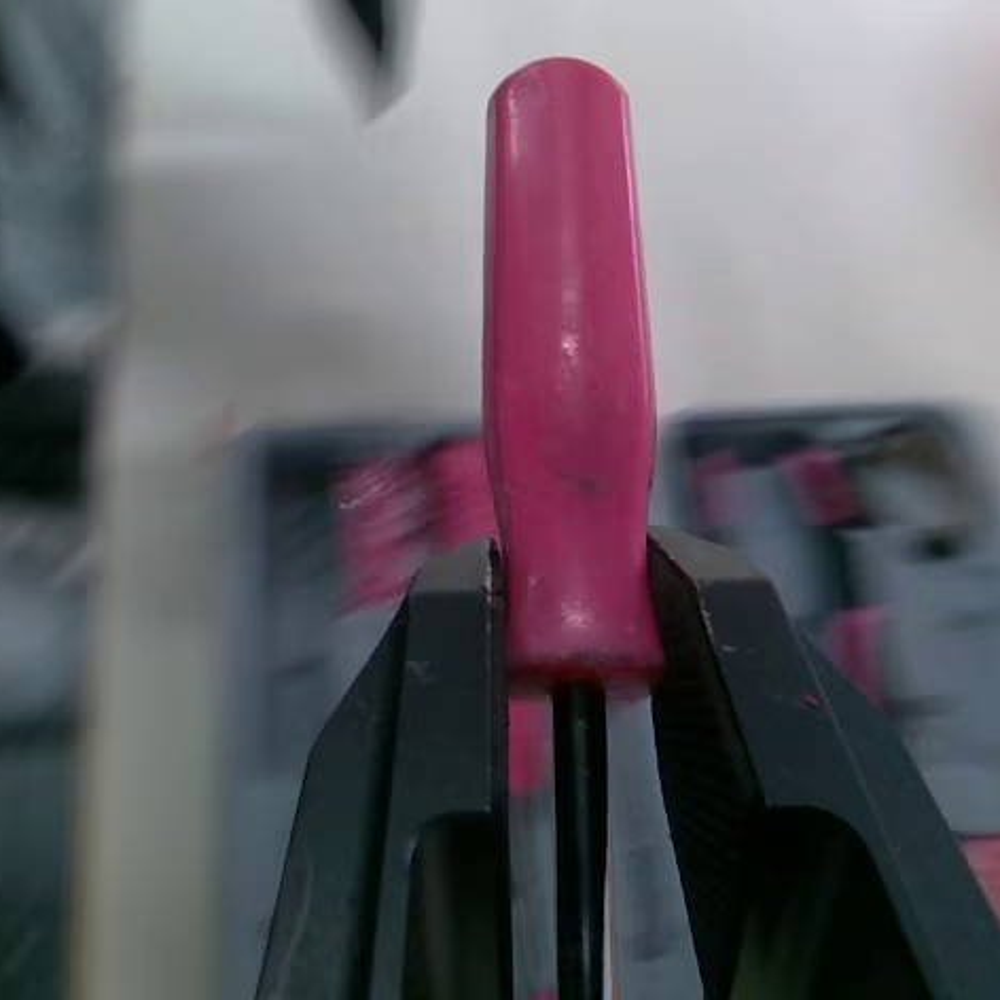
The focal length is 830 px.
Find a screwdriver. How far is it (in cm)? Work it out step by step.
Pixel: (568, 388)
Edges: (501, 530), (645, 526)
Size in the image = √((645 - 501)² + (530 - 526)²) = 144 px
True size ≈ 1.6 cm
Depth = focal length · true size / size in the image = 830 · 1.6 / 144 = 9.2 cm
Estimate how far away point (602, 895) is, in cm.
8.2
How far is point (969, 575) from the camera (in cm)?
26.3
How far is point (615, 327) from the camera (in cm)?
9.9
